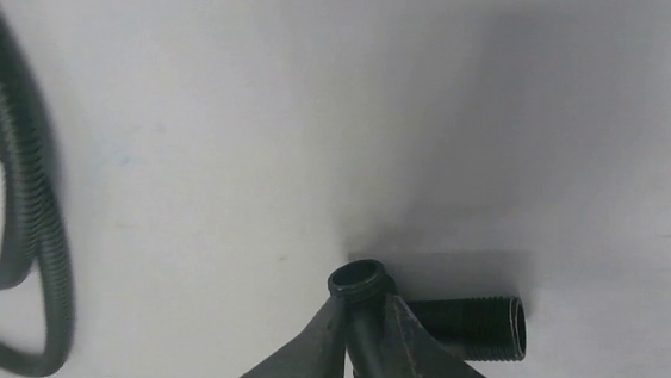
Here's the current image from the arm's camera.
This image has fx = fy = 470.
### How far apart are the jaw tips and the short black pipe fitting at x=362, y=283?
13 millimeters

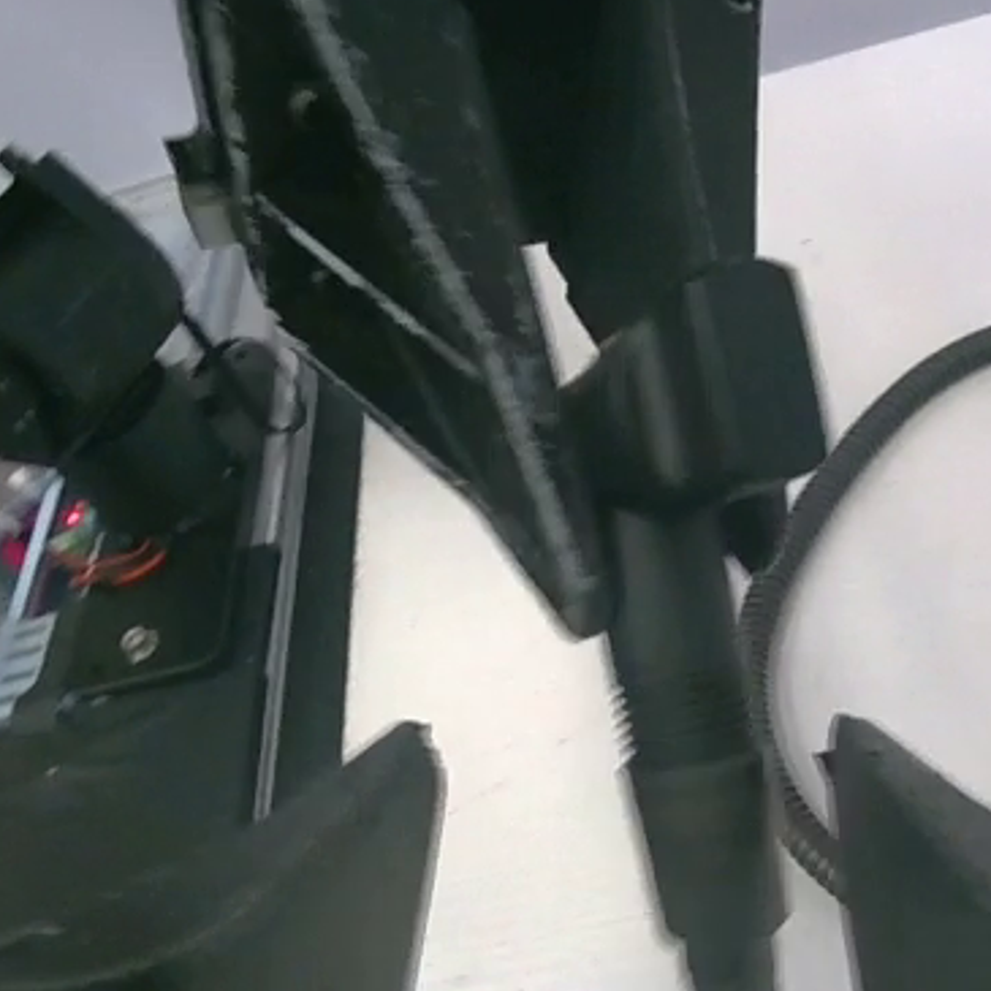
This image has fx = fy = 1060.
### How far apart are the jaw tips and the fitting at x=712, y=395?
53 millimeters

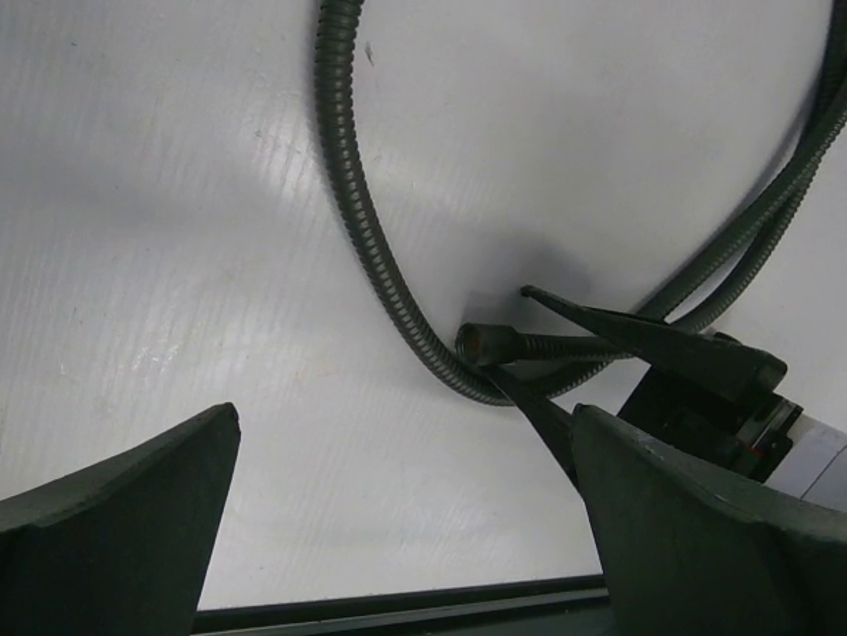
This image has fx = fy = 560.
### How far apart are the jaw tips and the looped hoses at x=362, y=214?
100 millimeters

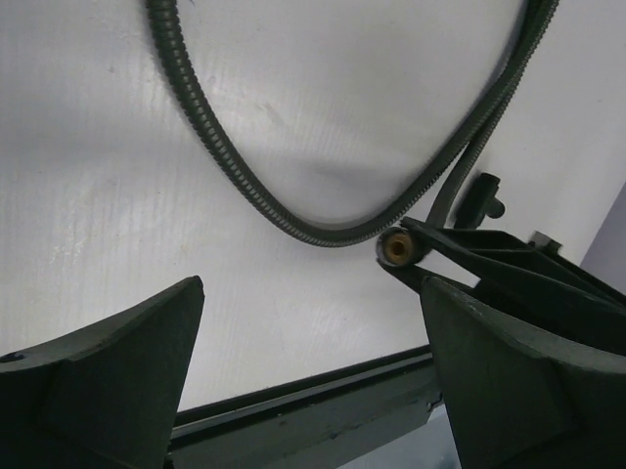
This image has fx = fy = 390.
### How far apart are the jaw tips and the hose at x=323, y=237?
132 millimeters

